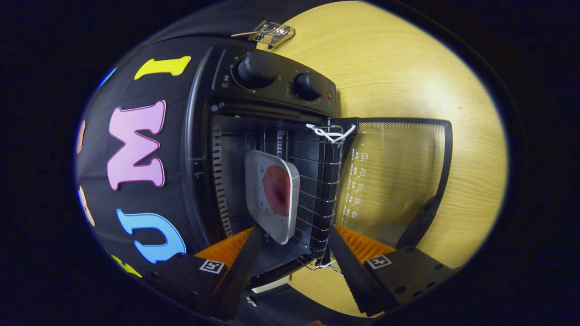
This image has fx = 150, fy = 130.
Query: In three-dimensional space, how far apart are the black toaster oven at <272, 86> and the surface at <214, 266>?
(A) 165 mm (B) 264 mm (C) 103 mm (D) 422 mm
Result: A
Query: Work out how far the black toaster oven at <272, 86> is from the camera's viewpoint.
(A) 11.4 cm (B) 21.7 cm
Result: A
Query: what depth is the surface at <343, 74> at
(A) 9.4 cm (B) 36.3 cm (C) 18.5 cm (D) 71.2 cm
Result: C
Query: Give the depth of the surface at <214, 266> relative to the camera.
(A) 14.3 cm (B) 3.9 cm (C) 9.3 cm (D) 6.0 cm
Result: D
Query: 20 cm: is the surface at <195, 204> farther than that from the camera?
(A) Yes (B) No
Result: B
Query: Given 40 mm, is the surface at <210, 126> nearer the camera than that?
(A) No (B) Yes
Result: A
